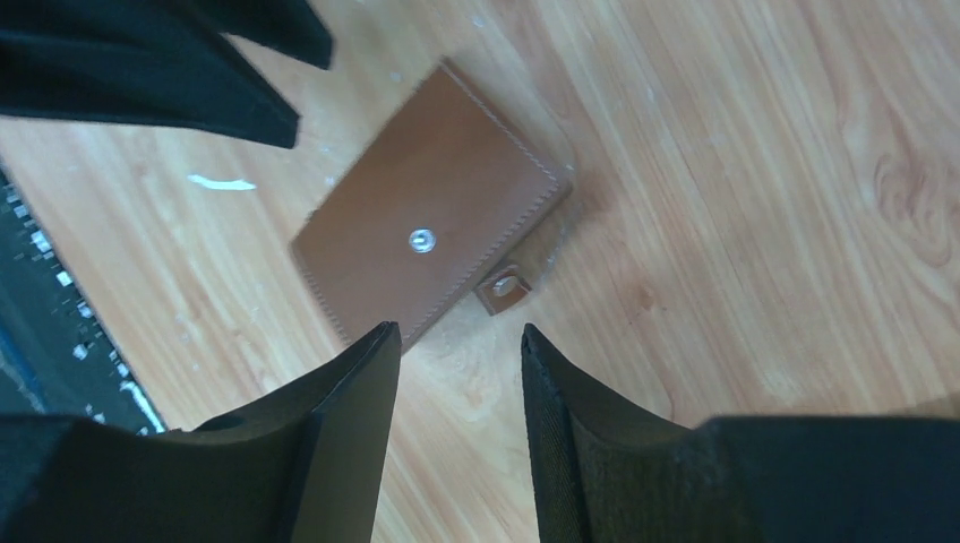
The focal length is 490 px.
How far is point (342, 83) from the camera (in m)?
0.210
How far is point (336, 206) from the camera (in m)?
0.195
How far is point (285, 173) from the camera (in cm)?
22.4
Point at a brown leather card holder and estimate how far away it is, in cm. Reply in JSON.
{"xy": [448, 191], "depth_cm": 17.2}
